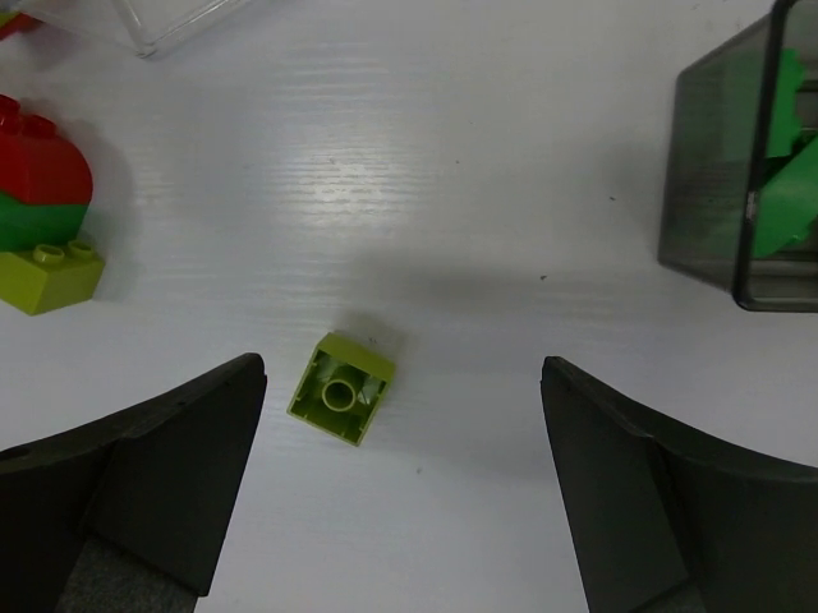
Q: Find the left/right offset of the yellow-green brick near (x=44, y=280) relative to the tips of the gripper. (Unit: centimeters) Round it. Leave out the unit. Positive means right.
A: -13
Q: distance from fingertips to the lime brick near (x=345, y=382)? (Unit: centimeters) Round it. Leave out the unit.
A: 5
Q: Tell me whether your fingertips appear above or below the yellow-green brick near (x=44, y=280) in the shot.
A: below
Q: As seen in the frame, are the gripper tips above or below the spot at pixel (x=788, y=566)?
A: above
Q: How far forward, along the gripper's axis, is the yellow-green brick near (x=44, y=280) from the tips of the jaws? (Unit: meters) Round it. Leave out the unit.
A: 0.04
